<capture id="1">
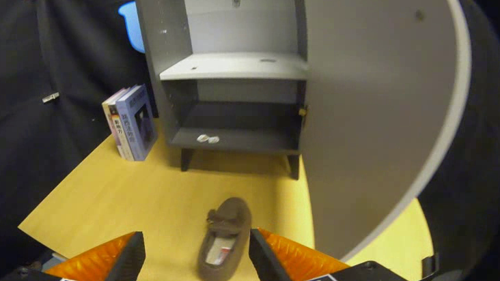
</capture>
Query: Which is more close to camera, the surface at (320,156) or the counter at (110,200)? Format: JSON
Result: {"result": "surface at (320,156)"}
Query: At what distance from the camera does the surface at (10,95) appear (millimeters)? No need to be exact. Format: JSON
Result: {"result_mm": 488}
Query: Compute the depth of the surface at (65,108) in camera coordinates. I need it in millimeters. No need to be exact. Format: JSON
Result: {"result_mm": 795}
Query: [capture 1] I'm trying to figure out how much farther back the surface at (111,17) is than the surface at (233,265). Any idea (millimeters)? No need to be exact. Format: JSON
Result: {"result_mm": 305}
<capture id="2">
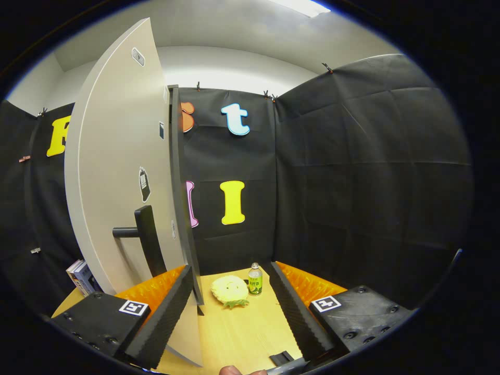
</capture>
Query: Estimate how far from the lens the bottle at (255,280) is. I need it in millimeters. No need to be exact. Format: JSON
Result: {"result_mm": 597}
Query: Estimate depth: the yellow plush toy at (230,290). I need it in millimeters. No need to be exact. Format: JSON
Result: {"result_mm": 576}
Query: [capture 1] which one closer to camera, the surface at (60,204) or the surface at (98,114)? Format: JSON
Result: {"result": "surface at (60,204)"}
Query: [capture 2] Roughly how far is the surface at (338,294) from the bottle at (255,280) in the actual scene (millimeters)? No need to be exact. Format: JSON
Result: {"result_mm": 632}
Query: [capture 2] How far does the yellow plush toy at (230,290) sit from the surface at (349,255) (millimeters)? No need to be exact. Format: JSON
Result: {"result_mm": 578}
